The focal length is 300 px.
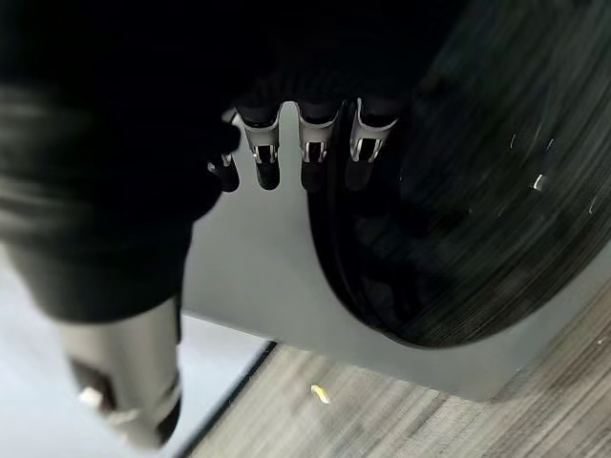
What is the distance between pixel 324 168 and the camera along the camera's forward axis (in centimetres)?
16.1

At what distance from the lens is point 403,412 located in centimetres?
71.5

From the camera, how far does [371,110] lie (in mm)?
94

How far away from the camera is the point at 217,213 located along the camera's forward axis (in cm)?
21.6

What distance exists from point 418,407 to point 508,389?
191 mm

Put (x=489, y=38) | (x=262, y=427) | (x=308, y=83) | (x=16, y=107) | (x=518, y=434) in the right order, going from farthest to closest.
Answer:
(x=262, y=427) > (x=518, y=434) > (x=489, y=38) > (x=308, y=83) > (x=16, y=107)

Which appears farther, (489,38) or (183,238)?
(489,38)

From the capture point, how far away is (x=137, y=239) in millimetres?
50

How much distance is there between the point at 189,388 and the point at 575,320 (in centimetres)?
108.4

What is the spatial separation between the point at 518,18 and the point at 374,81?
9.77 inches

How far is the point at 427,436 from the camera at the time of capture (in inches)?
25.99

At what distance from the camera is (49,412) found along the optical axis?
2.818ft

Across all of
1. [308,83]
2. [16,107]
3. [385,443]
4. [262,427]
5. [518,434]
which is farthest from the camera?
[262,427]

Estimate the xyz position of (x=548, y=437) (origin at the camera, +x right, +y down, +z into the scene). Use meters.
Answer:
(0.454, 0.341, 0.525)

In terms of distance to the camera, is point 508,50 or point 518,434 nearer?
point 508,50

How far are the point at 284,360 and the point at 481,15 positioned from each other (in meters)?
0.996

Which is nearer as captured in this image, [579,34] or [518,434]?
[579,34]

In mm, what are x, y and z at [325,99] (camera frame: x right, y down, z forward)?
(8, -34, 71)

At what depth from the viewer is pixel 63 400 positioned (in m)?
0.863

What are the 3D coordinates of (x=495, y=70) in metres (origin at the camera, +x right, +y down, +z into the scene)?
(0.155, -0.132, 0.228)

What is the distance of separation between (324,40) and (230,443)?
124.3 centimetres

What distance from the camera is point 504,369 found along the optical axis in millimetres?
521

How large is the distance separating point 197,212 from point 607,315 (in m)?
0.758
